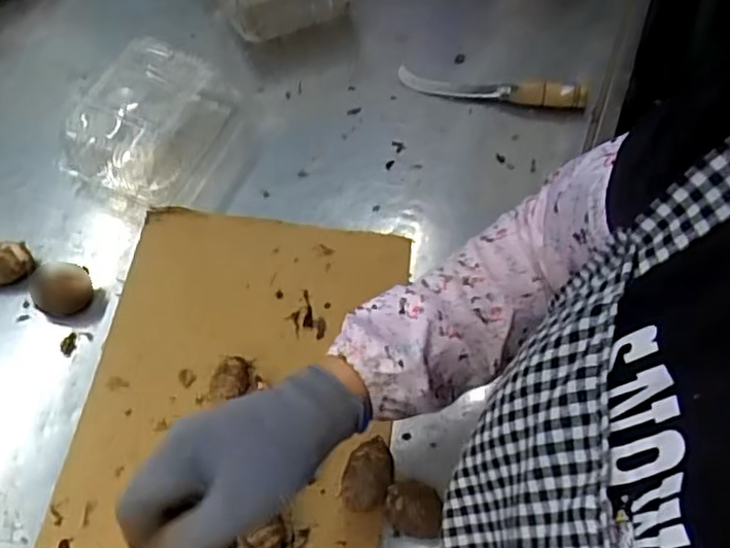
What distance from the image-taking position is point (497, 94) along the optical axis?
74.5 cm

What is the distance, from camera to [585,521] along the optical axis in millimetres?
269

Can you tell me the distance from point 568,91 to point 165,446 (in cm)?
57.0

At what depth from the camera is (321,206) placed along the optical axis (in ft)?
2.291

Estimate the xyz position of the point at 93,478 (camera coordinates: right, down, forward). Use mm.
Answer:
(-227, 171, 565)

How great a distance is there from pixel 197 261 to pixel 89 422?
17.9cm

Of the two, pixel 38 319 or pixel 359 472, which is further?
pixel 38 319

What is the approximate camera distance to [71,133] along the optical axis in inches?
25.90

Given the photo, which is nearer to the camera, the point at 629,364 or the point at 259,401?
the point at 629,364

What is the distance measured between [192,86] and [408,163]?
0.242 m

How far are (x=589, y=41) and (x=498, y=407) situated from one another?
2.158 feet

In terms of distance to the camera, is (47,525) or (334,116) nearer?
(47,525)

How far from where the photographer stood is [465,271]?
429mm

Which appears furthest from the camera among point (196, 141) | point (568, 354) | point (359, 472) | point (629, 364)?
point (196, 141)

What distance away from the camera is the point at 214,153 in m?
0.723

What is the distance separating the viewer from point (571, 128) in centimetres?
72.4

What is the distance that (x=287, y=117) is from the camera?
2.472ft

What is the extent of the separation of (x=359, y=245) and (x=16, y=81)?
489 millimetres

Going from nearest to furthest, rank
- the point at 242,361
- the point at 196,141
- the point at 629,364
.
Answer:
the point at 629,364, the point at 242,361, the point at 196,141

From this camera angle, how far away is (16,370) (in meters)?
0.623

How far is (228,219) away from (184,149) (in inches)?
4.14

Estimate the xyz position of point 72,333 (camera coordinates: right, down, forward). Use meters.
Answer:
(-0.276, 0.056, 0.638)

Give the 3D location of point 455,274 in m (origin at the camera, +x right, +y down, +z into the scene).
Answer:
(0.057, 0.000, 0.429)
